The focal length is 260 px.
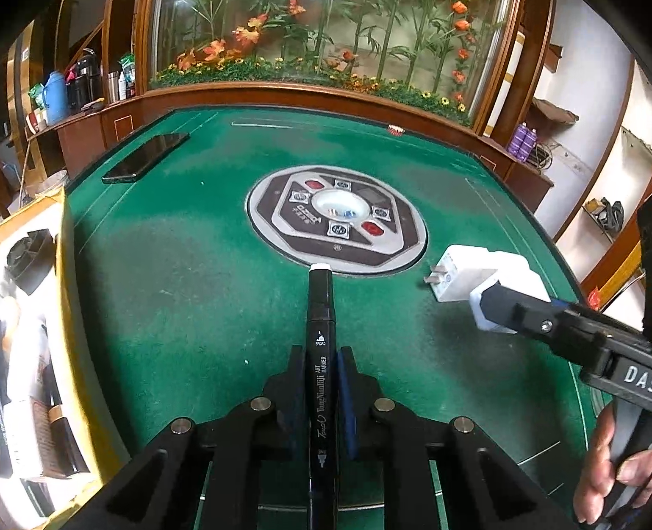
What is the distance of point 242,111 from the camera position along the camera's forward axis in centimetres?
50.8

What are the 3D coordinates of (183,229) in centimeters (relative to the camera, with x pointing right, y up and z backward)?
(-12.9, 3.5, -21.0)

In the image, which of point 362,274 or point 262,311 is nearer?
point 262,311

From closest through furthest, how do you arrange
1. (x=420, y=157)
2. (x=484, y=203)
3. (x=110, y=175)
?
(x=110, y=175)
(x=484, y=203)
(x=420, y=157)

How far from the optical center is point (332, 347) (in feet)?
0.382

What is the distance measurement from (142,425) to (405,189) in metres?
0.371

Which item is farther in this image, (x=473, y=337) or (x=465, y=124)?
(x=465, y=124)

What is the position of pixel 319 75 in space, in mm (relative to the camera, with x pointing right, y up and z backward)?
(-25, 916, -1008)

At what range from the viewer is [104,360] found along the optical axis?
0.116 meters

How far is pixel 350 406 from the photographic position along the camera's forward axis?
0.077 m

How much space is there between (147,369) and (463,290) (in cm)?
24.1

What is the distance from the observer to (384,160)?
0.396 meters

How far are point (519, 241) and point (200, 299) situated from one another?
0.427 metres

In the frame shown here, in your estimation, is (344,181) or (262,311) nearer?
(262,311)

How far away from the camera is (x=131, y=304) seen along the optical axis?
0.490ft

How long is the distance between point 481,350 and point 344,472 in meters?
0.143

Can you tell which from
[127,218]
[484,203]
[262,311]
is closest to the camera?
[262,311]

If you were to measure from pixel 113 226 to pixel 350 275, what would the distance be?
0.242 m

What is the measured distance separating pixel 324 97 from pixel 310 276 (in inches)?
46.13

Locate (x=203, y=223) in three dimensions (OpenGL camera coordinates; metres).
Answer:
(-0.112, 0.040, -0.219)

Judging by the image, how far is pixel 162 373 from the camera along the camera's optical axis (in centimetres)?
12.4

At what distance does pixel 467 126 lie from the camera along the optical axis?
44.27 inches

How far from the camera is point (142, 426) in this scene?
98mm
